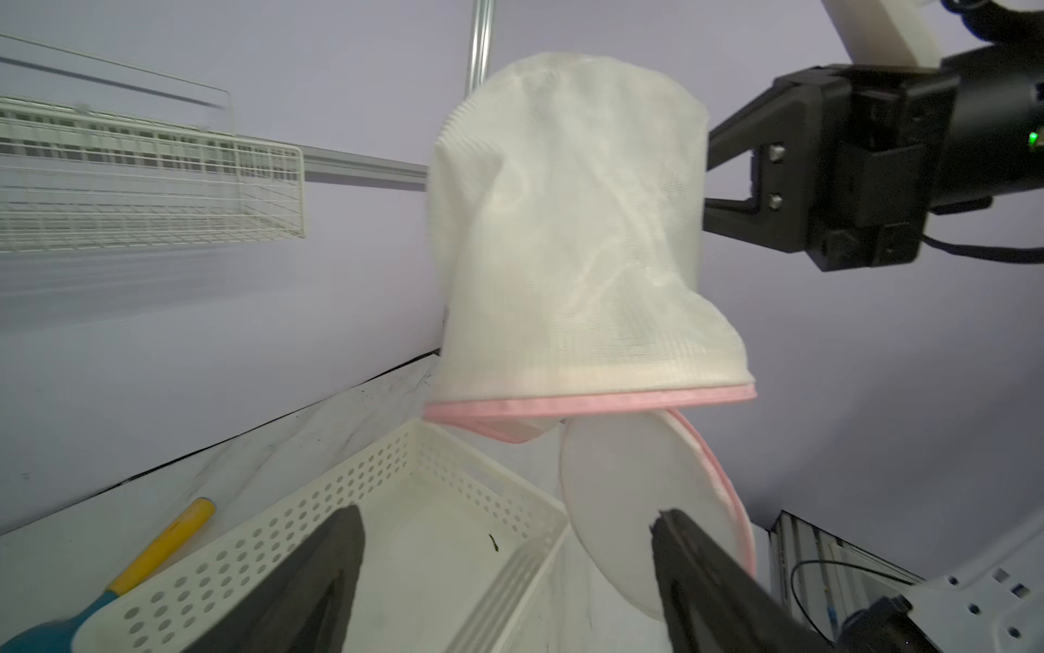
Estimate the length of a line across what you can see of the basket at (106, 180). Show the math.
True span ≈ 12.2 cm
Opposite edges: (152, 121), (152, 245)
Apparent span = 245 - 121 = 124 px
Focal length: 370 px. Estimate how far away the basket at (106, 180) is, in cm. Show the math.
Depth = focal length × true span / apparent span = 370 × 12.2 / 124 = 36.4 cm
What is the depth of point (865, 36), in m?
0.151
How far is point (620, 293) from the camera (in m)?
0.135
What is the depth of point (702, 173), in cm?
14.8
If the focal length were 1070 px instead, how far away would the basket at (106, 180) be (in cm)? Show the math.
Depth = focal length × true span / apparent span = 1070 × 12.2 / 124 = 105.3 cm
